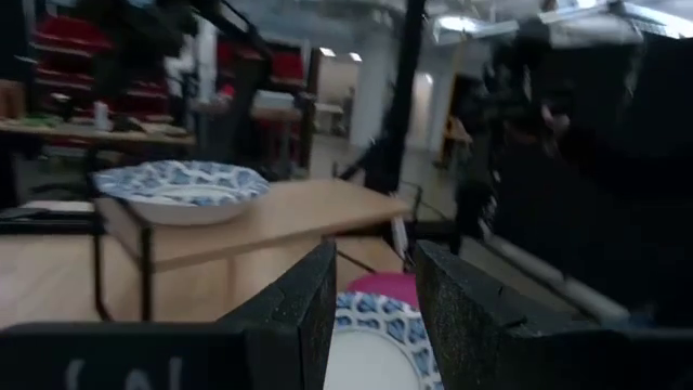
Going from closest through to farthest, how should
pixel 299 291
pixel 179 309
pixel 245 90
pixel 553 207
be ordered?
pixel 299 291 → pixel 179 309 → pixel 245 90 → pixel 553 207

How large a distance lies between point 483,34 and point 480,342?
4621 millimetres

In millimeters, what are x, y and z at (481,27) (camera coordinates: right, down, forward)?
(1510, -1947, 3962)

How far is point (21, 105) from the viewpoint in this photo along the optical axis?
2554 mm

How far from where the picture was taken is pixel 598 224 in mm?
2190

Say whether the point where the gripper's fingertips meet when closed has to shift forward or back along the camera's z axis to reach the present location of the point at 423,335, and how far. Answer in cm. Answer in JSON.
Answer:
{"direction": "forward", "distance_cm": 21.3}

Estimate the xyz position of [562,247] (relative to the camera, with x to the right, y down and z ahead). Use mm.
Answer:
(1505, 344, 2448)

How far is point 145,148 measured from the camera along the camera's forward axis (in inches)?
96.92

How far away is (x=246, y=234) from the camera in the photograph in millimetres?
382

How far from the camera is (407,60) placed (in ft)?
2.329

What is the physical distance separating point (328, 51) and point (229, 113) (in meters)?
3.707

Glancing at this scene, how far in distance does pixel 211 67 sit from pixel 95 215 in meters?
2.184

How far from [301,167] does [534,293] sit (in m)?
2.232

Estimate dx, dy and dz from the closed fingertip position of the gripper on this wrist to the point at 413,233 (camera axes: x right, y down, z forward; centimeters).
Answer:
(14.2, 6.3, 72.0)

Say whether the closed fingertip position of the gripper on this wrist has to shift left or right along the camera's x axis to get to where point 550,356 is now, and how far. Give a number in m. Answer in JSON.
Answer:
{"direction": "right", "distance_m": 0.017}

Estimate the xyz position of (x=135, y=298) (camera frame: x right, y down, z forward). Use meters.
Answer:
(-0.298, 0.139, 0.486)

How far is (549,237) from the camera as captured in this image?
254.9 cm

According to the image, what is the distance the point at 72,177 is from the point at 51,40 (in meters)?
1.263

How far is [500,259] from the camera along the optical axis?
9.060 feet

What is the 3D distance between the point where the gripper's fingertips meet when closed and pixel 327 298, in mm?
29

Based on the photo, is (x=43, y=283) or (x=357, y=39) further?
(x=357, y=39)

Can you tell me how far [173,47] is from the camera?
430 mm

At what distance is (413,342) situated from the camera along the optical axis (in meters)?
0.333

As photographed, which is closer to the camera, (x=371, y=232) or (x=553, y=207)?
(x=371, y=232)

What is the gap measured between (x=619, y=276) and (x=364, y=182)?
2.128 m

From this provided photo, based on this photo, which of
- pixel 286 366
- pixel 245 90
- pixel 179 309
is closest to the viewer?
pixel 286 366

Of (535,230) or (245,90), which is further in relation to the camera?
(535,230)
